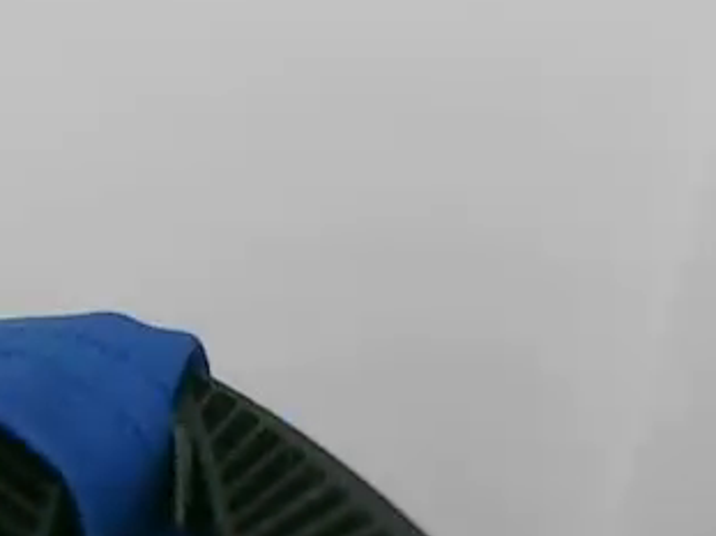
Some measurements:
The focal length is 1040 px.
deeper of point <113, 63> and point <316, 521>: Point <113, 63>
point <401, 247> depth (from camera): 523 mm
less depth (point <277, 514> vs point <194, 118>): Point <277, 514>
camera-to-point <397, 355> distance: 534 mm
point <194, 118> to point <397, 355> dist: 160 mm
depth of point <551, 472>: 583 mm
